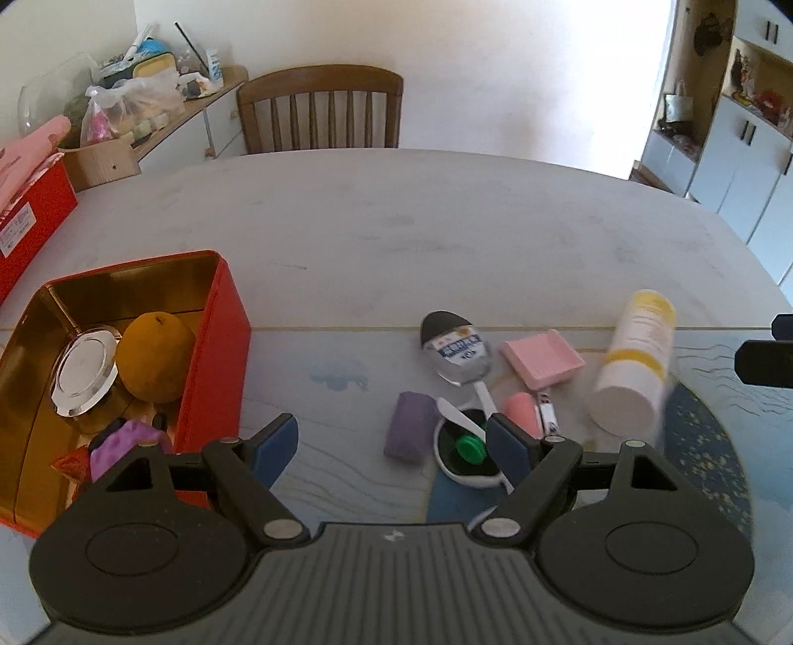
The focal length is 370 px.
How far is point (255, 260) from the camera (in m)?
0.30
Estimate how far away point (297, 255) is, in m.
0.30
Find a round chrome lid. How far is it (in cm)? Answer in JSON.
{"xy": [84, 375], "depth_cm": 17.9}
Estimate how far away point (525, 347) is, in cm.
23.0
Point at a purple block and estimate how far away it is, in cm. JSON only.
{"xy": [409, 439], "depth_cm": 18.6}
